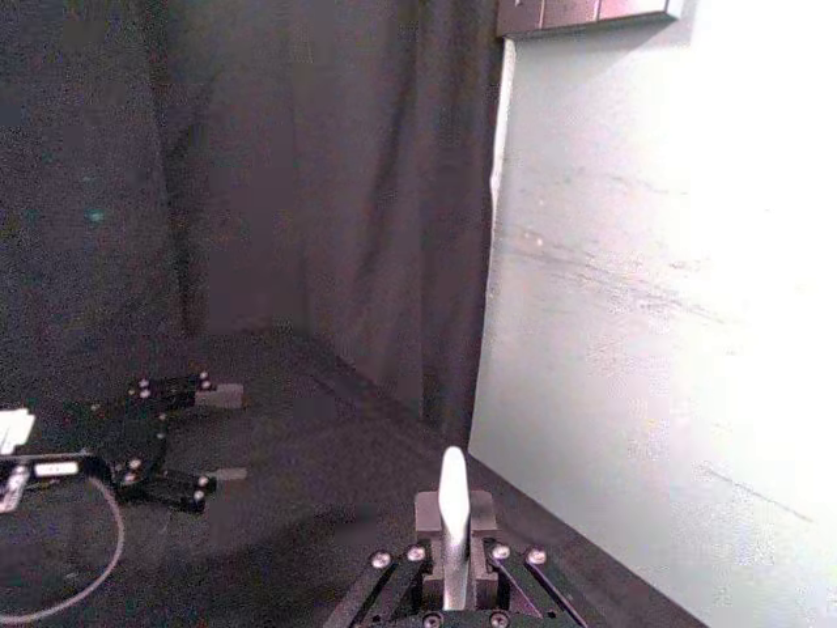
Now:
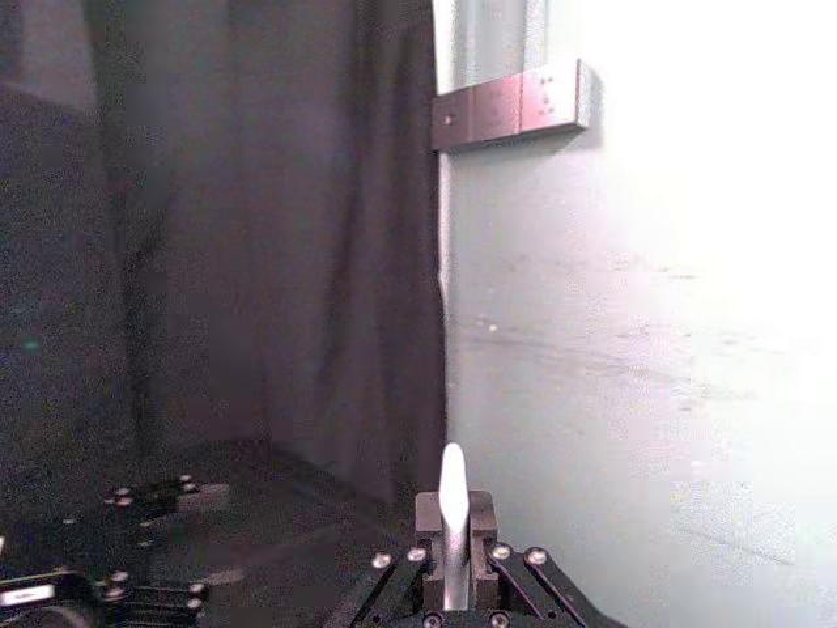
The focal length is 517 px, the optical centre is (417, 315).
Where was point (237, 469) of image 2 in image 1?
[271, 357]
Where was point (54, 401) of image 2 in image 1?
[106, 277]
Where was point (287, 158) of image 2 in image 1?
[334, 40]
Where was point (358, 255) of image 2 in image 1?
[406, 153]
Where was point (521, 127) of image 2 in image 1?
[599, 14]
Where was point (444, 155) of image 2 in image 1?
[509, 41]
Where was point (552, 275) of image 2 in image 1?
[610, 192]
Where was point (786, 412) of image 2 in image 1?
out of view
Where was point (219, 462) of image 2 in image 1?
[255, 349]
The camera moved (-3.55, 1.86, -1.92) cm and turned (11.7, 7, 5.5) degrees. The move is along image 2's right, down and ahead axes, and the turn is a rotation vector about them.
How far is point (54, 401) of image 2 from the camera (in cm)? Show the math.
Match in image 1: (106, 277)
Lens distortion: small
Without the rotation = (106, 277) rotated by (-11.7, -7, -5.5) degrees = (11, 421)
Shift in x = 11 - 54 = -43 px
Pixels from centre = 11 - 417 = -406 px
Depth = (focal length · move right - pixels from centre · move ahead) / shift = (517 · (-3.55) - (-406) · (-1.92)) / (-43) = (-1835.35 - 779.52) / (-43) = -2614.87 / (-43) = 60.8 cm
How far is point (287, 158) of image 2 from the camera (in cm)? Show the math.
Match in image 1: (334, 40)
Lens distortion: small
Without the rotation = (334, 40) rotated by (-11.7, -7, -5.5) degrees = (257, 169)
Shift in x = 257 - 287 = -30 px
Pixels from centre = 257 - 417 = -160 px
Depth = (focal length · move right - pixels from centre · move ahead) / shift = (517 · (-3.55) - (-160) · (-1.92)) / (-30) = (-1835.35 - 307.2) / (-30) = -2142.55 / (-30) = 71.4 cm
